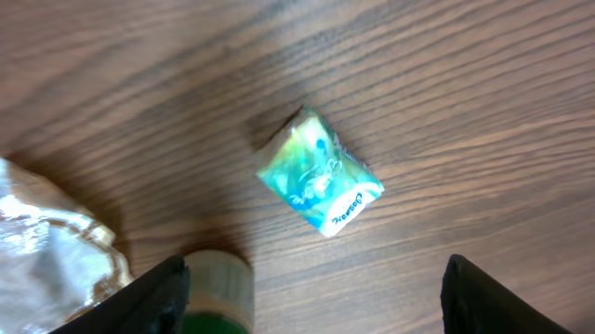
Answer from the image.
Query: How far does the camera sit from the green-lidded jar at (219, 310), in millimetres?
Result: 175
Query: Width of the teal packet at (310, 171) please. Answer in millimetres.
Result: 47
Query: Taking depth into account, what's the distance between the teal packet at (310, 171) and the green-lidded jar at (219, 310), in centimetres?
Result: 9.7
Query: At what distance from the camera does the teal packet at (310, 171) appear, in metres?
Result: 0.178
